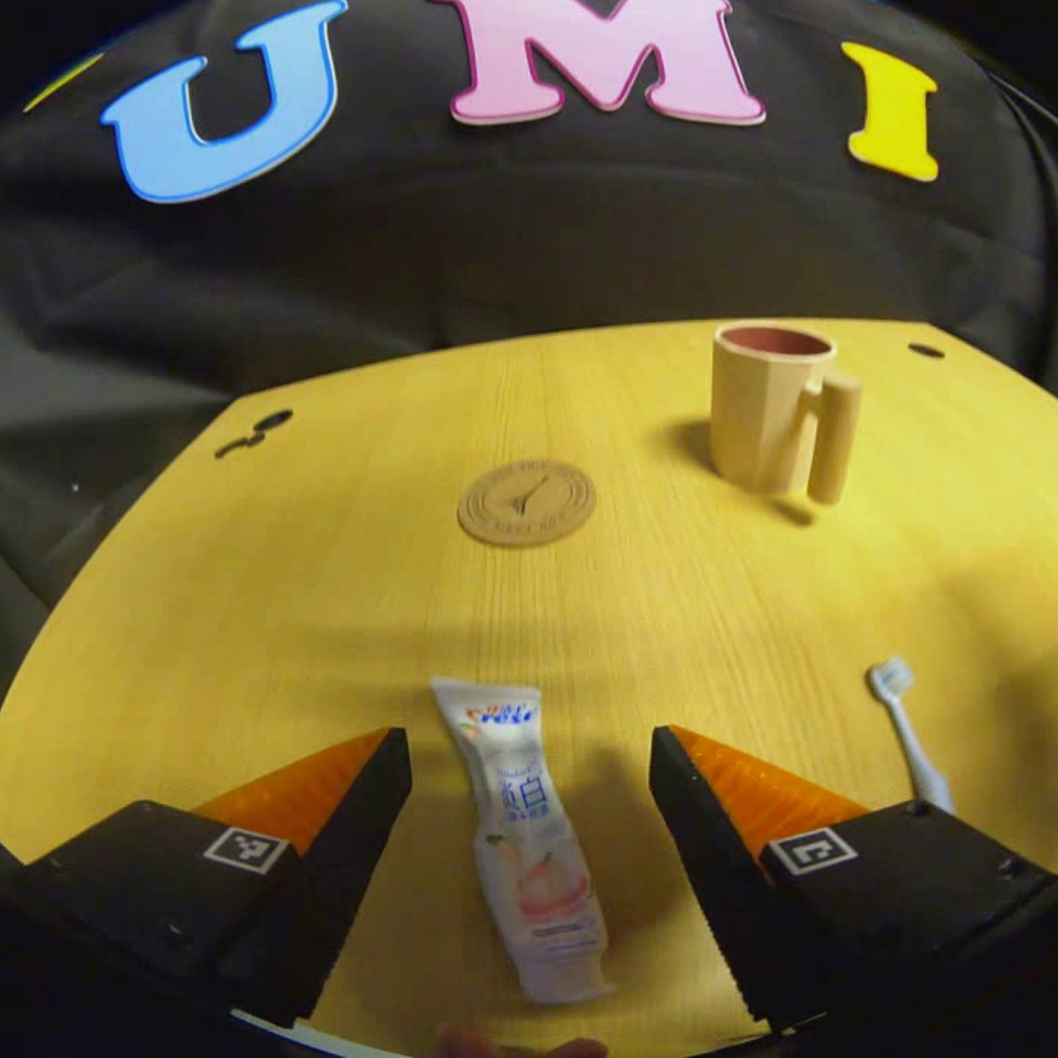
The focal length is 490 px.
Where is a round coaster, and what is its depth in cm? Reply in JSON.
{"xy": [530, 500], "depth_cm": 33.2}
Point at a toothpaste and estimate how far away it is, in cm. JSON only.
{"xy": [538, 888], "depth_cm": 12.3}
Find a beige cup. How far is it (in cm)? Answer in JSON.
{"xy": [781, 393], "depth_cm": 25.1}
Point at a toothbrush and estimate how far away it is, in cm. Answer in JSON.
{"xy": [889, 679], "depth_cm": 16.8}
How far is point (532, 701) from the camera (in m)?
0.202
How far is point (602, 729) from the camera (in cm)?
18.9
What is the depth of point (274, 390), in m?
0.643
